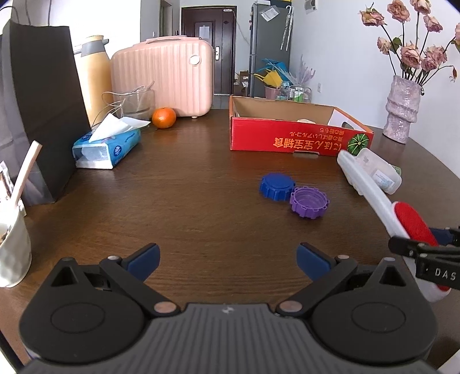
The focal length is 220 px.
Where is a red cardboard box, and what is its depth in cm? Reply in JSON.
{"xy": [266, 125], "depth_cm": 39.6}
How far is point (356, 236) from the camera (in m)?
0.247
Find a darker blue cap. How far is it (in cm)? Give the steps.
Pixel: (277, 186)
Endpoints: (261, 180), (292, 192)
Apparent span = √((292 - 261)² + (192 - 180)²) = 33 px
Physical span ≈ 4.8 cm
Depth = focal length · physical span / apparent span = 220 · 4.8 / 33 = 32.0 cm
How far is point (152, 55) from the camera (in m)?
0.475
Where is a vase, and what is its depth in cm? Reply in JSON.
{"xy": [404, 107], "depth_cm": 51.3}
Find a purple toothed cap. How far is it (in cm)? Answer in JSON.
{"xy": [309, 201], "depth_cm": 27.9}
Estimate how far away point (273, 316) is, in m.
0.054
